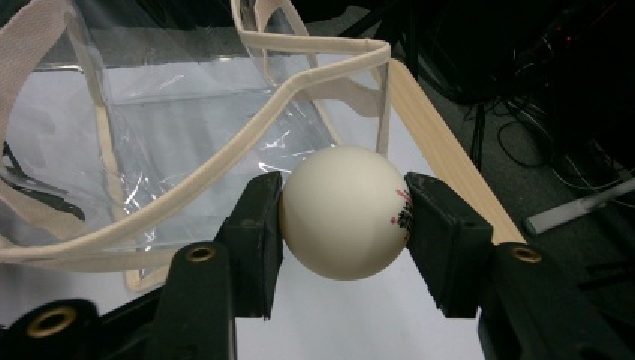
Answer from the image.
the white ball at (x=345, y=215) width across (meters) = 0.04
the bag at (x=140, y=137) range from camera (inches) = 13
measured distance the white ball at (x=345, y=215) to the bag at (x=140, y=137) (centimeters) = 32
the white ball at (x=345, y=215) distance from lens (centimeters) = 8
